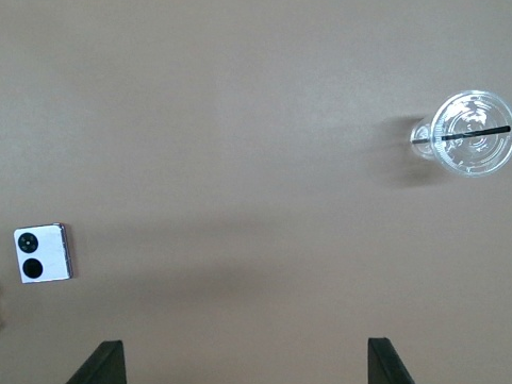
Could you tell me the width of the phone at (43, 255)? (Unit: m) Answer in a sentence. The phone at (43, 255) has a width of 0.081 meters.
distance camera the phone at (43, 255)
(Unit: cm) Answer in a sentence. The depth of the phone at (43, 255) is 62.5 centimeters.
